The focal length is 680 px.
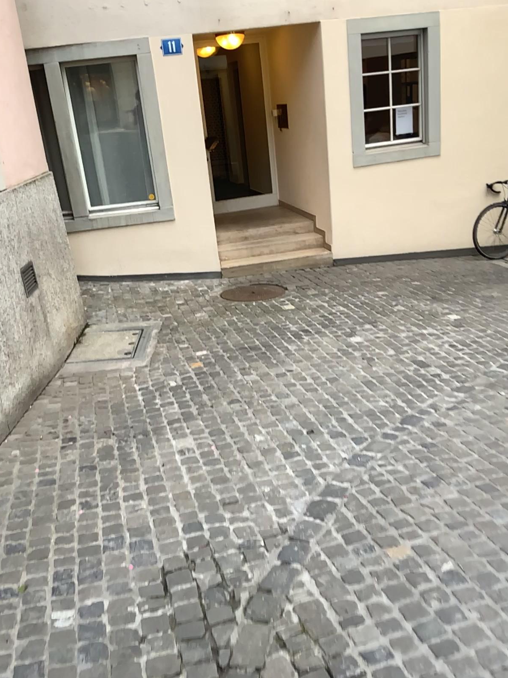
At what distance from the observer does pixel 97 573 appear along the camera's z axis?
2.63 metres

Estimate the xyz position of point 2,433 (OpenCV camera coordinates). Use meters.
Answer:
(-1.48, 0.55, 3.97)

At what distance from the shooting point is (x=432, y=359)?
4837mm

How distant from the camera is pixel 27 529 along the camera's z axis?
2976mm

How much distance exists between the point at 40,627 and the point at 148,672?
0.47 m

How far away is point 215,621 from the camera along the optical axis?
7.64ft

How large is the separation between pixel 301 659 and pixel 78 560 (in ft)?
3.49

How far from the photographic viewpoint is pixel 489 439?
11.6 ft

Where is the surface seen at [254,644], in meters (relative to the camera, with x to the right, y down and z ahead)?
(0.00, 1.00, 2.20)

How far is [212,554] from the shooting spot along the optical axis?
2.71 m

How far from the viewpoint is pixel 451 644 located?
81.9 inches

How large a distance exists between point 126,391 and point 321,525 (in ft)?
6.86

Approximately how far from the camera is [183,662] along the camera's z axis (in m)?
2.16

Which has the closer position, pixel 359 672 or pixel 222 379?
pixel 359 672

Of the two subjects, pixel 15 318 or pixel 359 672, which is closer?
pixel 359 672

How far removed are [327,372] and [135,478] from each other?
5.71 ft

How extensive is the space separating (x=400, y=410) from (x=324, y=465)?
0.82 meters

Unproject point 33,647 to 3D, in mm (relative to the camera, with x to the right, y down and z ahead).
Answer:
(-734, 1027, 2247)

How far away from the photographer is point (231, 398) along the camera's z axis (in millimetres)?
4283

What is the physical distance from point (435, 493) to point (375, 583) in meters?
0.73
